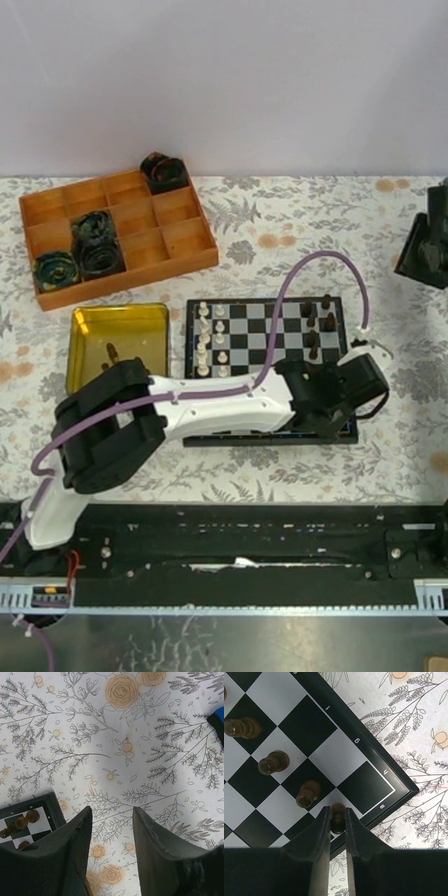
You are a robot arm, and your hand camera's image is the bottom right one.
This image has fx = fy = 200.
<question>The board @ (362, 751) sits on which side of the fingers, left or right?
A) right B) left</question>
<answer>A</answer>
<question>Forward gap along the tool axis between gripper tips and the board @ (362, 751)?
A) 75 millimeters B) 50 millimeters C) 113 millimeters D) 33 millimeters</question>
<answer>D</answer>
